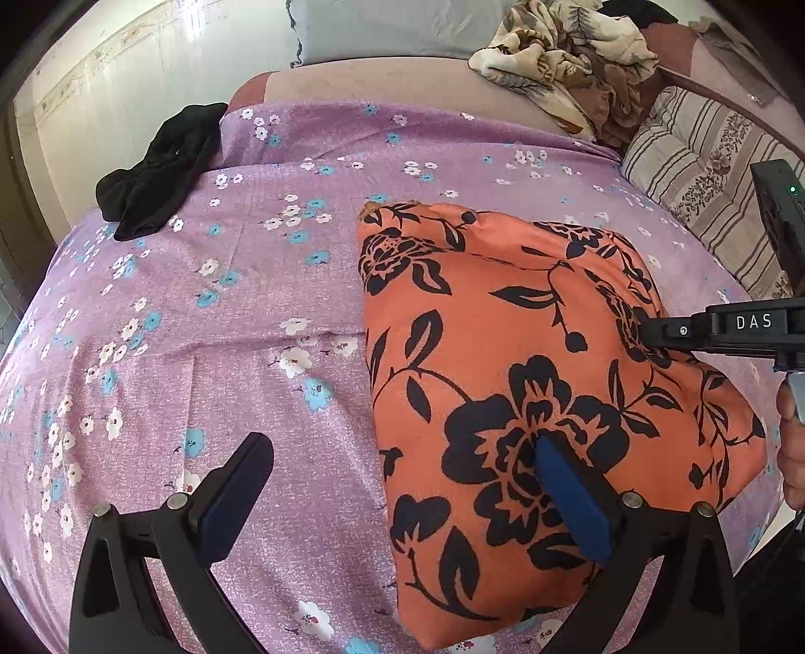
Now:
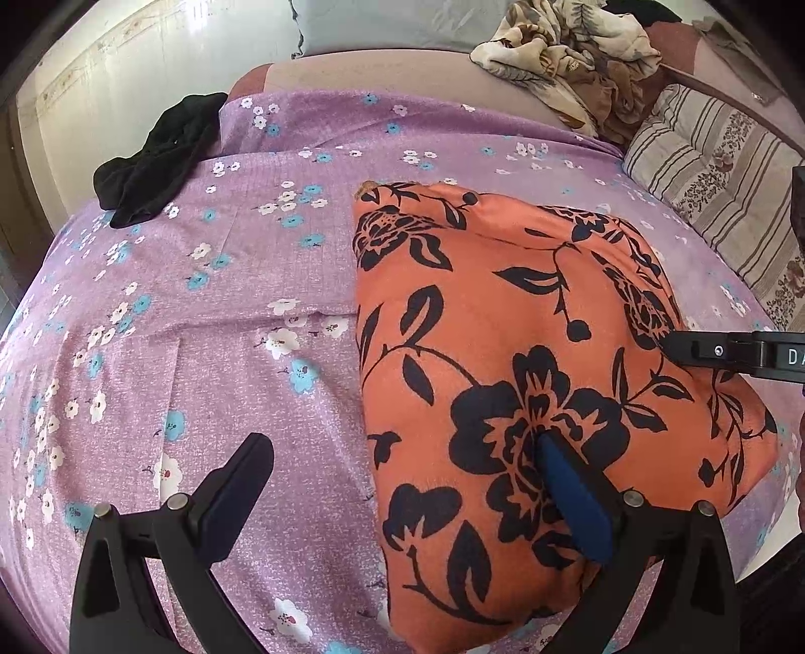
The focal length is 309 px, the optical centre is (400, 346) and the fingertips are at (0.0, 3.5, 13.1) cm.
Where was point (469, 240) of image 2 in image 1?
[467, 262]
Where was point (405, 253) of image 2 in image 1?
[408, 279]
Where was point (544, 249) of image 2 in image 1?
[539, 270]
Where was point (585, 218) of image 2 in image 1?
[580, 233]
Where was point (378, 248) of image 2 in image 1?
[383, 273]
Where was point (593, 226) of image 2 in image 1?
[587, 241]
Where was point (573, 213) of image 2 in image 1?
[568, 228]
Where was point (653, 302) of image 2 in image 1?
[642, 318]
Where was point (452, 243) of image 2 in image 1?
[451, 267]
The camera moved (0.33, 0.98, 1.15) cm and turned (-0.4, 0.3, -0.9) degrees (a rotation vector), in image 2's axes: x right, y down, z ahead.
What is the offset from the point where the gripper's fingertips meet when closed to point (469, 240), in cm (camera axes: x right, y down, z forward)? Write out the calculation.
In image 1: (467, 262)
Lens distortion: too large to triangulate
Depth by eye ≈ 14.3 cm
Right of the camera ≈ 3.4 cm
Down from the camera ≈ -5.2 cm
Offset = (right, down, depth) − fingertips = (3.4, -5.2, 14.3) − (0.0, 3.5, 13.1) = (3.4, -8.7, 1.2) cm
Is that point where the fingertips would close? no
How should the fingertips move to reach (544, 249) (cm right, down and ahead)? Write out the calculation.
In image 1: (539, 270)
Lens distortion: too large to triangulate
Depth by eye ≈ 14.7 cm
Right of the camera ≈ 7.7 cm
Down from the camera ≈ -5.2 cm
Offset = (right, down, depth) − fingertips = (7.7, -5.2, 14.7) − (0.0, 3.5, 13.1) = (7.7, -8.7, 1.6) cm
Is that point where the fingertips would close? no
